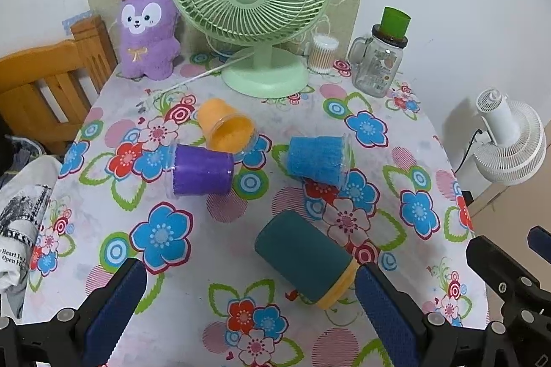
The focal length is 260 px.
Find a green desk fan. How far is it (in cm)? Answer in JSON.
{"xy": [253, 2], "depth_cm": 27.2}
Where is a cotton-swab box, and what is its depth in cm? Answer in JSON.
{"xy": [323, 54], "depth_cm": 47.5}
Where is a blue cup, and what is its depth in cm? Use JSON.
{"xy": [319, 159], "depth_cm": 32.4}
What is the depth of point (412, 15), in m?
0.43
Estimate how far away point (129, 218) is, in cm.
33.5
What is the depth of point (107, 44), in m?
0.48
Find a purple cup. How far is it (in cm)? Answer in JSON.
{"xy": [203, 170], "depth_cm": 30.8}
